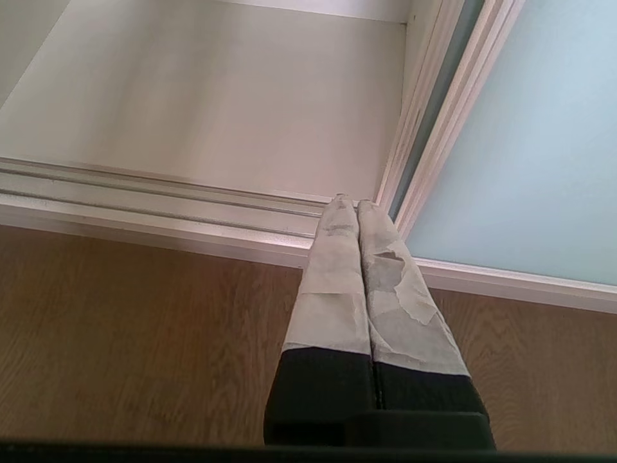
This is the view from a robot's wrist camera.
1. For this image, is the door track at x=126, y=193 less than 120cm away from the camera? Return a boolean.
true
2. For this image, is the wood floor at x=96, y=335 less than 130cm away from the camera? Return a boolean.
true
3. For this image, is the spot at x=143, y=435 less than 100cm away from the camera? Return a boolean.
true
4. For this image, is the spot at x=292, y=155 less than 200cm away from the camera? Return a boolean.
true
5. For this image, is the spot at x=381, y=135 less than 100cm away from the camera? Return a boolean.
true
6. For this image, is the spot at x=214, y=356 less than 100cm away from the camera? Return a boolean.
true
